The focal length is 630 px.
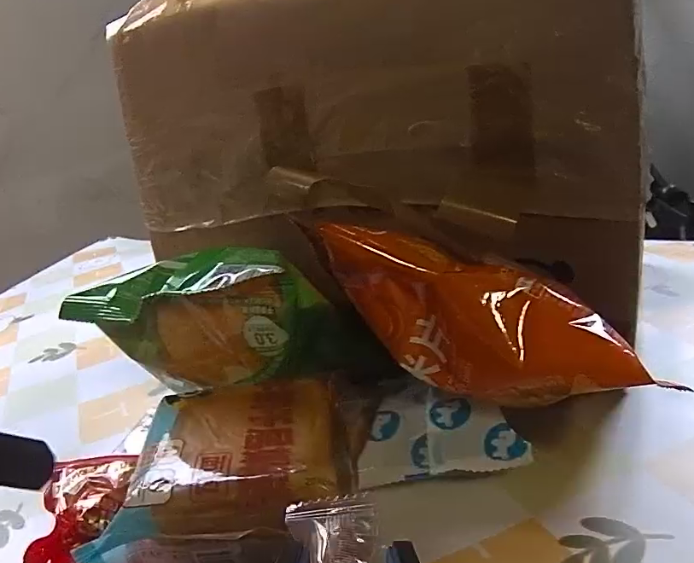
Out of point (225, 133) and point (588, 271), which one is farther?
point (225, 133)

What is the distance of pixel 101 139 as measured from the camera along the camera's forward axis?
3.987 feet

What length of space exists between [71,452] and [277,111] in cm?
20.6

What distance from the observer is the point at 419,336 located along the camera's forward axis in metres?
0.23

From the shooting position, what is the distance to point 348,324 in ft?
0.94

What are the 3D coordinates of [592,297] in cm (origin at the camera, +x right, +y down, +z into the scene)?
(11.7, 0.4, 29.2)

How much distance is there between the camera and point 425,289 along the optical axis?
22.0 cm

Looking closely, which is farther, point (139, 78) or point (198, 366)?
point (139, 78)

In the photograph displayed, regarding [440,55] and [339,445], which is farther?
[440,55]

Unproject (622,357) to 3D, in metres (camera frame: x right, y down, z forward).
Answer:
(0.088, 0.022, 0.192)

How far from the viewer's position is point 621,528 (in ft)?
0.69

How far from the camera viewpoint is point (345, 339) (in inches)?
11.16

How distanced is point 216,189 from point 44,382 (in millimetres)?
178

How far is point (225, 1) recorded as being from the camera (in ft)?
1.02

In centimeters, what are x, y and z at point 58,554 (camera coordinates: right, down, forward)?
(-11.9, 10.7, 22.6)

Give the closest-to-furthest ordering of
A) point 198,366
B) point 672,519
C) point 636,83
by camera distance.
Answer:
point 672,519 < point 636,83 < point 198,366

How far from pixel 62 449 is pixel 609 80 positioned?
0.32m

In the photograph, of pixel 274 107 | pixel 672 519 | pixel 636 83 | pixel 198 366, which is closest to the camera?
pixel 672 519

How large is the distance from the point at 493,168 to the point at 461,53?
0.181 feet

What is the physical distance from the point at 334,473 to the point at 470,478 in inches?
2.58

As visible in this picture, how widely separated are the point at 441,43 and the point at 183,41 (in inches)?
5.65

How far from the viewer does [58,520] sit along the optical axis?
231 mm

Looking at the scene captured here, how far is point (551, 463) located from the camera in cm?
25.4
